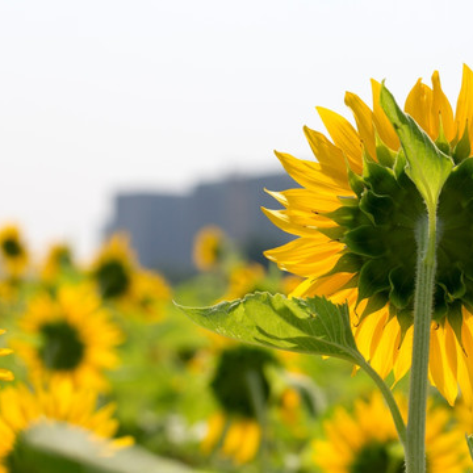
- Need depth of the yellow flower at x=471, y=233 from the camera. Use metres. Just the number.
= 0.871
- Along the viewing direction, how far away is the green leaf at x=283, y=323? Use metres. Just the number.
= 0.801
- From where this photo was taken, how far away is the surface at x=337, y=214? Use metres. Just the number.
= 0.892
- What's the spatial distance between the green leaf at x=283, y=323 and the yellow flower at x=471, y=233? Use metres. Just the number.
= 0.151
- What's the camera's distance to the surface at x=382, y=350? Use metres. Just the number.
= 0.925
